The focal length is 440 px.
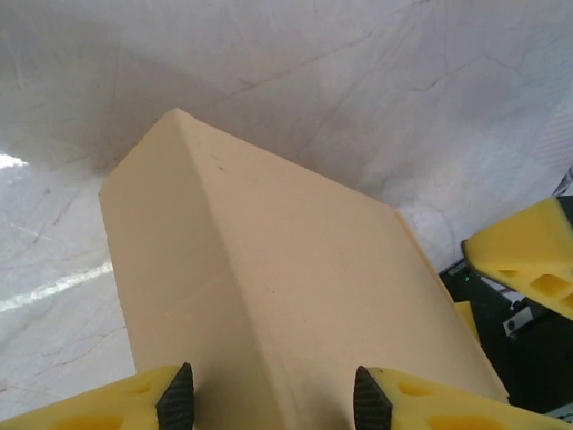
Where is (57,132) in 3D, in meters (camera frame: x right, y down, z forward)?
(-0.064, -0.023, 0.119)

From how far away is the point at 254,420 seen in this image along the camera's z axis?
0.090m

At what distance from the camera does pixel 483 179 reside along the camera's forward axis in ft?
1.290

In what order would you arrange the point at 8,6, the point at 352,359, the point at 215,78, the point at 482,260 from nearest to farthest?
the point at 8,6, the point at 352,359, the point at 215,78, the point at 482,260

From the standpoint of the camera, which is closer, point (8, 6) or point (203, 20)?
point (8, 6)

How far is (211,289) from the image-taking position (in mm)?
104

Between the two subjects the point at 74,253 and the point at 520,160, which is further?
the point at 520,160

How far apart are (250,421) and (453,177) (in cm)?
29.6

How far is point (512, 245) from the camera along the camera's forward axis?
17.2 cm

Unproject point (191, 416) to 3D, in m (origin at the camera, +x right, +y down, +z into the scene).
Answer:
(-0.020, 0.042, 0.088)

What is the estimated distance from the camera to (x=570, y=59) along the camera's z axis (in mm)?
359

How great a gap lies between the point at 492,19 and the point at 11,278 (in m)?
0.259

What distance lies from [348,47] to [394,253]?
0.310ft

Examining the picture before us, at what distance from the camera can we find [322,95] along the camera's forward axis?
0.185 metres

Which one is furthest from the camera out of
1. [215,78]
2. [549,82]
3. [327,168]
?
[549,82]

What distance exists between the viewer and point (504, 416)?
6.7 centimetres

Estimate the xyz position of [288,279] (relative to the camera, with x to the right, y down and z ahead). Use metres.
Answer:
(0.000, 0.017, 0.117)

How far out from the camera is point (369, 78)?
7.85 inches

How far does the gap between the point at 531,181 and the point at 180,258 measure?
0.513m

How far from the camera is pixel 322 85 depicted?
0.181 metres

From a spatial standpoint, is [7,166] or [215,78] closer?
[7,166]

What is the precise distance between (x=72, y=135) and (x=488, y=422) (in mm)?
121

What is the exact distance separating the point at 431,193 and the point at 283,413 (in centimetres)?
27.3
